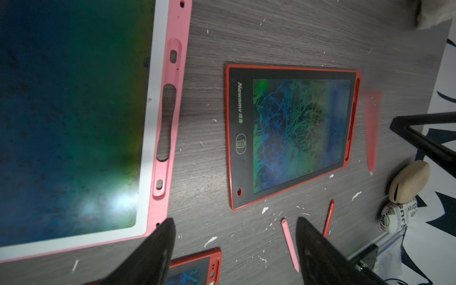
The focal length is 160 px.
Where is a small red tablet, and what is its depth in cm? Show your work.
Pixel: (292, 107)
Endpoints: (289, 188), (293, 67)
Apparent span = sqrt((293 - 289)^2 + (188 - 67)^2) = 121 px
Actual span: about 14.2 cm
Distance = focal length * actual span / apparent span = 160 * 14.2 / 121 = 18.8 cm
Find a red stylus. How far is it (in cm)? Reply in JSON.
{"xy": [331, 206], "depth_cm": 27.7}
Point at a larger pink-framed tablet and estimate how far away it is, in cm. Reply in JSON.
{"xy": [86, 74], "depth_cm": 10.2}
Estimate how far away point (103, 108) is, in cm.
10.9
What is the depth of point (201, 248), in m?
0.17
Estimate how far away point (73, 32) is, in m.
0.10
